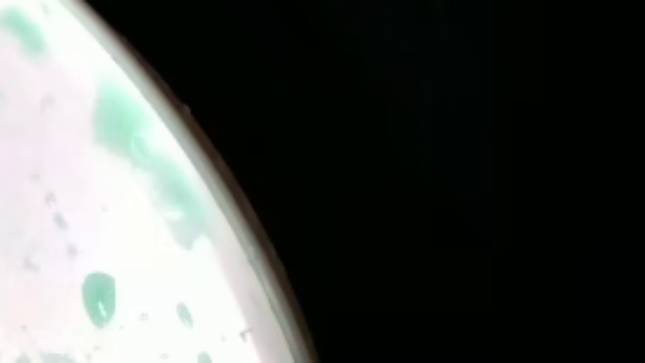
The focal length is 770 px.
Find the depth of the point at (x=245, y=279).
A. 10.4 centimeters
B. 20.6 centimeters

A

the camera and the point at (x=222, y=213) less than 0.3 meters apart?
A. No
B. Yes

B

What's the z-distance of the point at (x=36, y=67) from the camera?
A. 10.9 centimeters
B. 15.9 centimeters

A

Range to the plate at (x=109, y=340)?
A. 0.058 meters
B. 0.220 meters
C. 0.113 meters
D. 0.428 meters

C

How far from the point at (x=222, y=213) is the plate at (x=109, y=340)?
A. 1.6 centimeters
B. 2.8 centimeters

B

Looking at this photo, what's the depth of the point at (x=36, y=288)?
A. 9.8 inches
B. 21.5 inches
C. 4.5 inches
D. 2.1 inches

C

